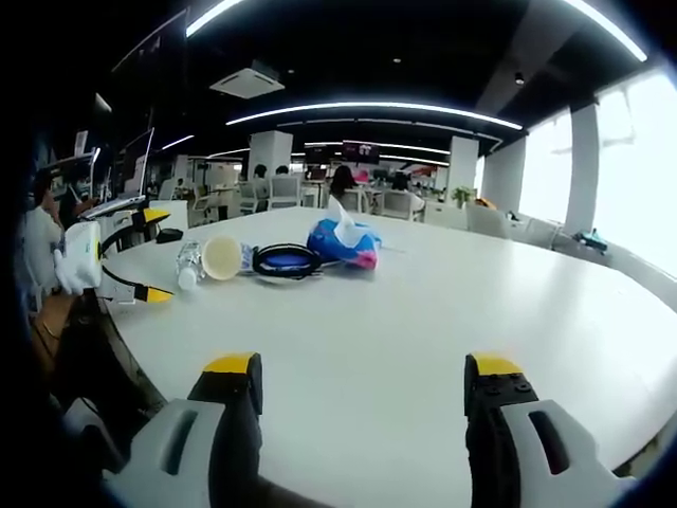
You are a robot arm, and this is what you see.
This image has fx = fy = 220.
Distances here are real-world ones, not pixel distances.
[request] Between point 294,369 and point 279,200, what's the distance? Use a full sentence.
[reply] Going straight from point 294,369 to point 279,200 covers 123.5 inches.
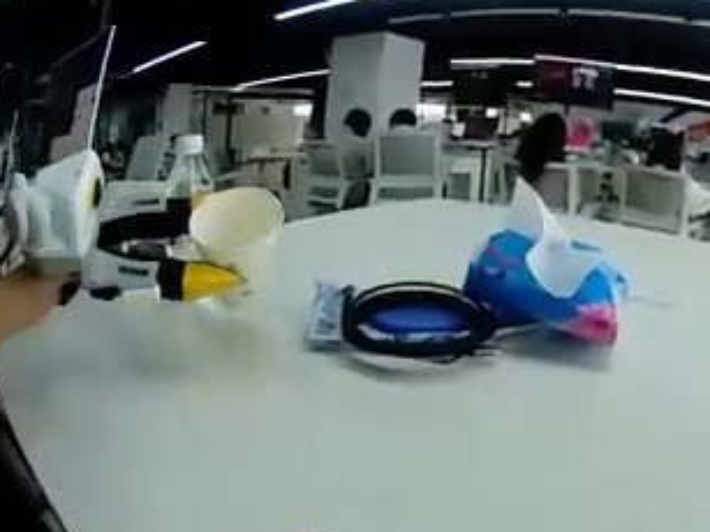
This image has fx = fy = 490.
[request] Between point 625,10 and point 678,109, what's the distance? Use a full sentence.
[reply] Going straight from point 625,10 to point 678,109 covers 51.8 inches.
